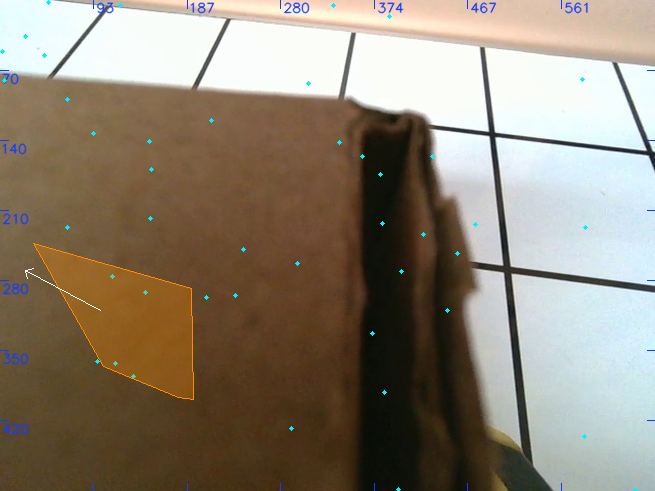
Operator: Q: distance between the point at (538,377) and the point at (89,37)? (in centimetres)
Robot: 36.8cm
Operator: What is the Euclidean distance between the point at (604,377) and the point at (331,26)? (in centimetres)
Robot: 30.3cm
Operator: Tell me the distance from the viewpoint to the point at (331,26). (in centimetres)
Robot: 32.4cm
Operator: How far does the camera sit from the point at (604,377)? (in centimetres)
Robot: 17.8cm
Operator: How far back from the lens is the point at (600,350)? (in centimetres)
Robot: 18.4cm
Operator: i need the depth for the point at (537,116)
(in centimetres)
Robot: 26.8cm
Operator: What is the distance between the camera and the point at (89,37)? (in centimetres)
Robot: 30.0cm
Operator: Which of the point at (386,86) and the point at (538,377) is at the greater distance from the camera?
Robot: The point at (386,86)
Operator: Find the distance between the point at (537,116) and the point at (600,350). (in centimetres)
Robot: 16.1cm
